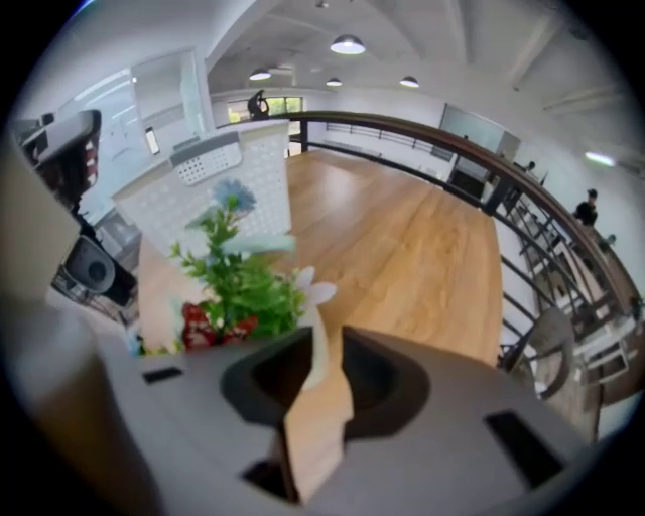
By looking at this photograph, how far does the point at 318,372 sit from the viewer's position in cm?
17.0

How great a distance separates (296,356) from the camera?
81mm

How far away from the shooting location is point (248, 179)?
223 mm

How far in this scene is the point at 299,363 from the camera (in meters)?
0.083

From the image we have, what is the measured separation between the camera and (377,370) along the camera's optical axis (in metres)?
0.061

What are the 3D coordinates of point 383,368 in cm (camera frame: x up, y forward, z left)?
(-5.2, 5.7, -2.6)

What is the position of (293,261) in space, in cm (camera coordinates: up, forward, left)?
(-1.3, 28.2, 6.0)

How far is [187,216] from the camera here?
18.2 cm

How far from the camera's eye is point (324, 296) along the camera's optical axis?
0.240 metres

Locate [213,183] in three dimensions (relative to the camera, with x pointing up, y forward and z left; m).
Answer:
(0.107, 0.188, 0.171)

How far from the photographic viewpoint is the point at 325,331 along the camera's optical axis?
20.8 centimetres

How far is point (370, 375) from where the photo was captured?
66mm
